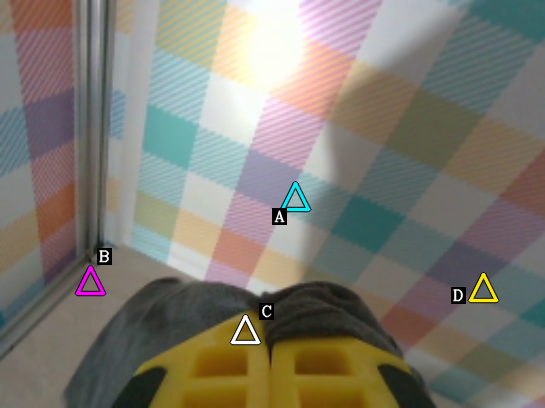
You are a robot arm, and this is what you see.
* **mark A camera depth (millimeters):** 541
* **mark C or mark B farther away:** mark B
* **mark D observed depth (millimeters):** 545
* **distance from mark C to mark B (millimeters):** 650
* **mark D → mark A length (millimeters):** 345
